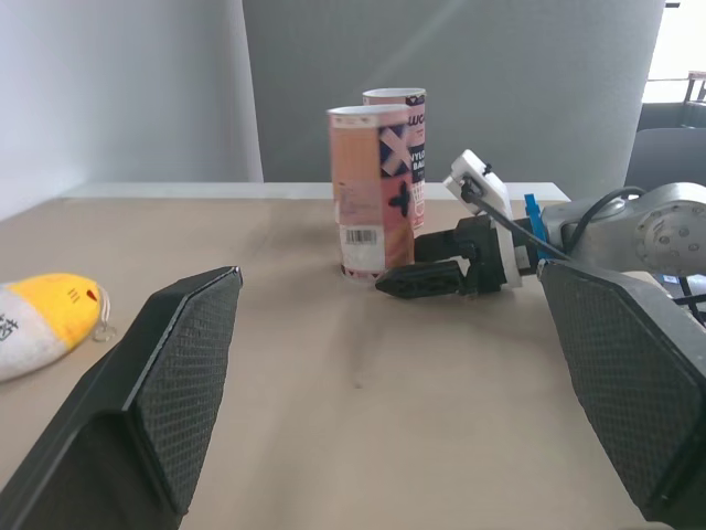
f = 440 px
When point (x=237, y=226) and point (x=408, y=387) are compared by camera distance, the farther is point (x=237, y=226).
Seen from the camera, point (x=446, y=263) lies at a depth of 353 mm.
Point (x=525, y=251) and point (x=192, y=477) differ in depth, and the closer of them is point (x=192, y=477).
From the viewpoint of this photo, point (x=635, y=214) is 299 mm away.
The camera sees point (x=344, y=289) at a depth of 380 mm.
